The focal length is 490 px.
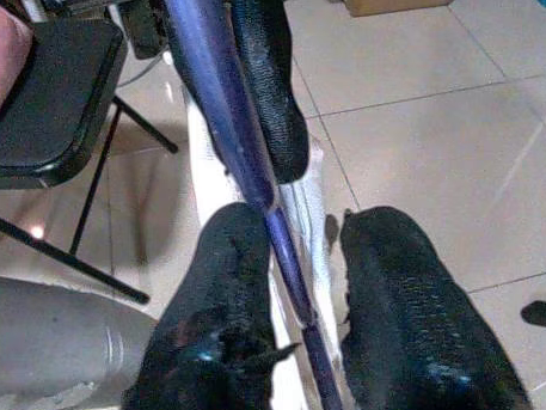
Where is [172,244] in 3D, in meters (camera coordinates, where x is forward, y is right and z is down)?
(1.087, -0.228, 0.089)

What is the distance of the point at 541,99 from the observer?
4.190ft

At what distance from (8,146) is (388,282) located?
0.828 metres

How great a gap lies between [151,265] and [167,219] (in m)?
0.125

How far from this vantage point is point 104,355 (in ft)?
1.247

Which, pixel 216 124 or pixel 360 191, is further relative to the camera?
pixel 360 191

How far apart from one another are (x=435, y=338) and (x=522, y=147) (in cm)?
128.8

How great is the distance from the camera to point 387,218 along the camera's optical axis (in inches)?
3.44

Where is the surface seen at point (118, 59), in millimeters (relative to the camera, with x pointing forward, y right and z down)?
(889, -290, -273)

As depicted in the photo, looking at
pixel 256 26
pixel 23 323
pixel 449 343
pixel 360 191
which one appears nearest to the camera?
pixel 449 343

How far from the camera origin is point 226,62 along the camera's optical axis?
0.241ft

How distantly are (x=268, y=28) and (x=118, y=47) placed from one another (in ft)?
2.761

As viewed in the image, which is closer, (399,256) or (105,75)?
(399,256)

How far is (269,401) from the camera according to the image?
69 mm

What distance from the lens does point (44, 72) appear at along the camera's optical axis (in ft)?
2.802

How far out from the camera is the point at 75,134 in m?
0.771

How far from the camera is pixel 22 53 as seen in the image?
853 mm
